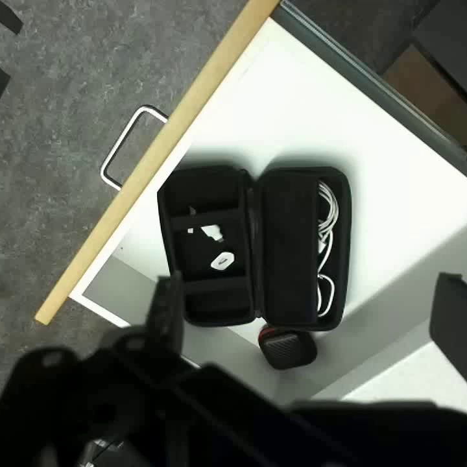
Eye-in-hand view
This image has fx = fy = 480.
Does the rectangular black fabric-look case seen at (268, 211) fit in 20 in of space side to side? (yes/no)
Yes
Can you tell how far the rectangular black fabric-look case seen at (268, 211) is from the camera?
554 mm
